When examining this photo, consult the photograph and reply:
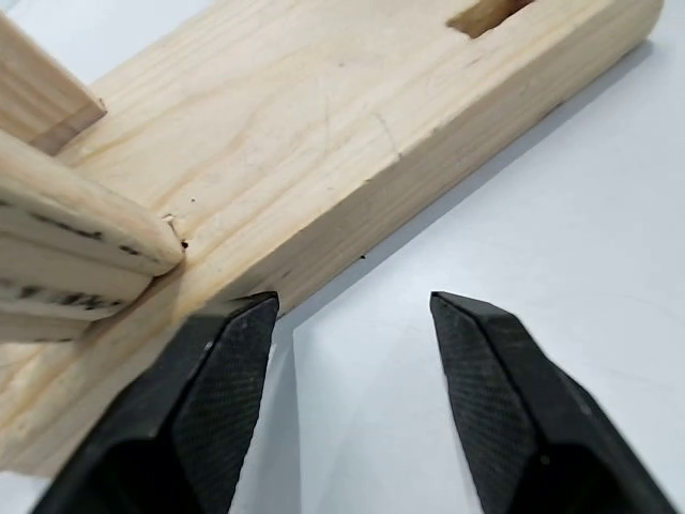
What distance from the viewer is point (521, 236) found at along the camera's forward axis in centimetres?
11.5

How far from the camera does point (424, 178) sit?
4.45 inches

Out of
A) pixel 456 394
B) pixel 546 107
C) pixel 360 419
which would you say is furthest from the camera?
pixel 546 107

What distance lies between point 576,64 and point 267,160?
0.120m

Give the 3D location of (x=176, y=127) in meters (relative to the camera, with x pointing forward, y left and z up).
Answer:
(0.125, 0.067, 0.058)

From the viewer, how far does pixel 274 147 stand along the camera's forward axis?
11.2cm

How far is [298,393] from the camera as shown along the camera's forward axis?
0.351 ft

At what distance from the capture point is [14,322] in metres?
0.074

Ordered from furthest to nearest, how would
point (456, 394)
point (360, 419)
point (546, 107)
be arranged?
point (546, 107) → point (360, 419) → point (456, 394)

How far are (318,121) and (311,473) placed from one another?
0.372 feet

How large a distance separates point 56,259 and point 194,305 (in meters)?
0.031

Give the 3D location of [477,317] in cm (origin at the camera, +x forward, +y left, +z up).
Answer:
(7.0, -2.8, -0.8)

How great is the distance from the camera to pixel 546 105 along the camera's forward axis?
12.8 centimetres

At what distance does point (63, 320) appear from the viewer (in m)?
0.085

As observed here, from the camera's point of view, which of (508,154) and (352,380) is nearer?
(352,380)

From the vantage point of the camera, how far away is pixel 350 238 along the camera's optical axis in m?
0.111

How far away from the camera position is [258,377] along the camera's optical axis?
0.271 feet

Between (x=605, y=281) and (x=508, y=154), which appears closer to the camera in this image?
(x=605, y=281)

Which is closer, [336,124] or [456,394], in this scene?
[456,394]

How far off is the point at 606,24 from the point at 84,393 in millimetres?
205

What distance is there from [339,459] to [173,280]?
2.82 inches

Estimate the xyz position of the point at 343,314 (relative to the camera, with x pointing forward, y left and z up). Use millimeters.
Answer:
(116, 2, -12)

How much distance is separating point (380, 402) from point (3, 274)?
94 mm
